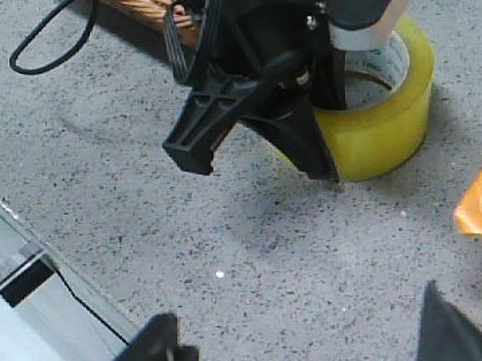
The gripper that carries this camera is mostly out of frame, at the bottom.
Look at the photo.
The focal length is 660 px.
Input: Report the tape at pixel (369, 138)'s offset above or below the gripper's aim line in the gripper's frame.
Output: 1.6 in down
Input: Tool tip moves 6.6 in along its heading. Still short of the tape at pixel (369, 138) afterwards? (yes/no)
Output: Yes
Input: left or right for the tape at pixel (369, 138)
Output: right
